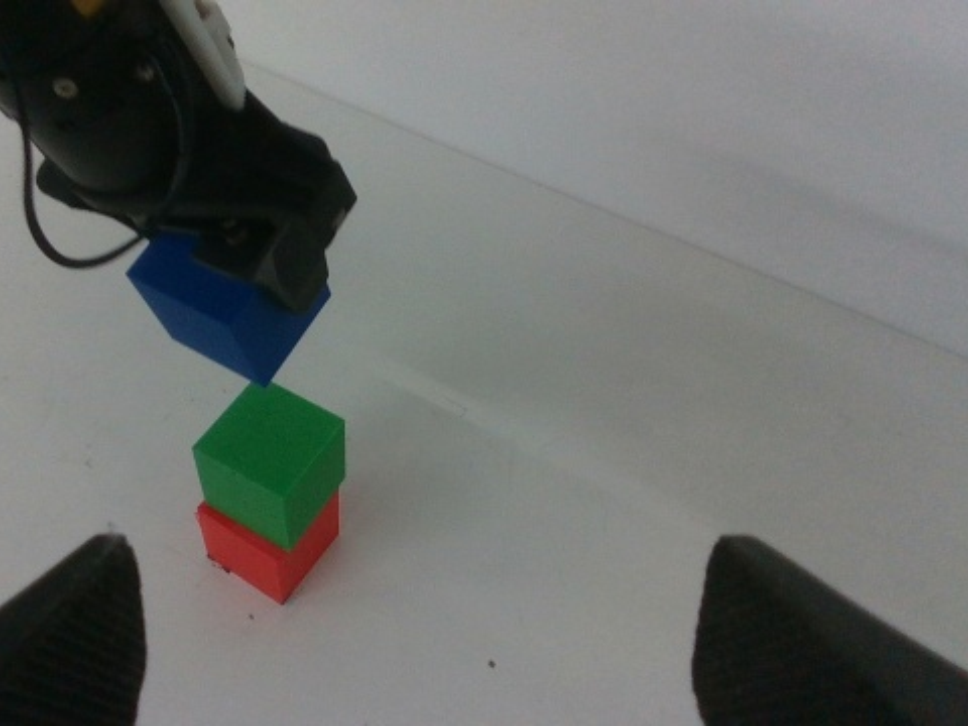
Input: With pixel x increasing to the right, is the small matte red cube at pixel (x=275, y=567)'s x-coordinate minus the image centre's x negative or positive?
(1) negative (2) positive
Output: 1
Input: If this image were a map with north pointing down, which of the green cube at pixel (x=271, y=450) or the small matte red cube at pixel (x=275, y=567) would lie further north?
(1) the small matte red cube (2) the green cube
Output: 1
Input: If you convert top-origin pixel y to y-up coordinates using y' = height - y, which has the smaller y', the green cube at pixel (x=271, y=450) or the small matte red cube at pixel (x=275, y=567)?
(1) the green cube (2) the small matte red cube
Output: 2
